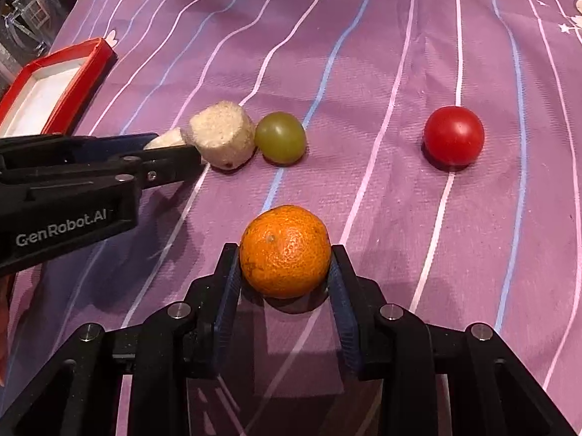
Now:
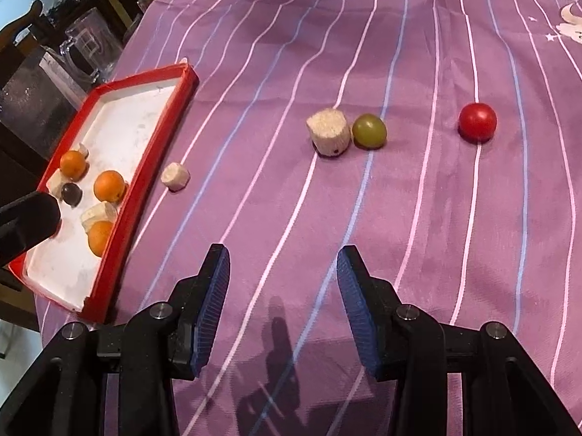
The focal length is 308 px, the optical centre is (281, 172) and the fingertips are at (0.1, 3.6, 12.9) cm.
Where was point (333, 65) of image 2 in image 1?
[261, 41]
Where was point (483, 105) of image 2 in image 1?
[465, 111]
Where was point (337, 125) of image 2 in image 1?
[228, 129]
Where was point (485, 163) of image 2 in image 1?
[457, 204]
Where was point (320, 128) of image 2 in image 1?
[204, 132]
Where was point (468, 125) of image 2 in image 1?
[438, 142]
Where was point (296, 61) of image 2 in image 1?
[217, 35]
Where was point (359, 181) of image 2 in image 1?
[253, 213]
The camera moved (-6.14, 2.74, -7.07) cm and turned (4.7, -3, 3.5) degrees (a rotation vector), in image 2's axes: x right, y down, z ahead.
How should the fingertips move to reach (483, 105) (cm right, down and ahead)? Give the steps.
Same point in image 1: (465, 111)
Lens distortion: too large to triangulate
Estimated depth ≈ 19.2 cm
Right of the camera ≈ 15.2 cm
Down from the camera ≈ -5.1 cm
Offset = (right, down, depth) - fingertips = (15.2, -5.1, 19.2) - (0.1, 3.6, 12.9) = (15.1, -8.7, 6.3) cm
Is that point where the fingertips would close? no
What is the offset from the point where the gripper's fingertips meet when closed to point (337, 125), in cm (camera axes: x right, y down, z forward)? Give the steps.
Same point in image 1: (228, 129)
Lens distortion: small
With the camera's turn undone = (228, 129) rotated by (-4.7, 3, -3.5) degrees = (243, 158)
Parallax in x = 243 - 337 = -94 px
Pixels from centre = 243 - 281 = -38 px
Depth = (focal length × move right - pixels from centre × move ahead) / parallax = (308 × (-6.14) - (-38) × (-7.07)) / (-94) = (-1891.12 - 268.66) / (-94) = -2159.78 / (-94) = 23.0 cm
Right of the camera = (x - centre x) × depth / focal length = (337 - 281) × 23.0 / 308 = 4.2 cm
Down from the camera = (y - centre y) × depth / focal length = (125 - 172) × 23.0 / 308 = -3.5 cm
Offset = (right, down, depth) - fingertips = (4.2, -3.5, 23.0) - (0.1, 3.6, 12.9) = (4.1, -7.1, 10.1) cm
Is that point where the fingertips would close? no
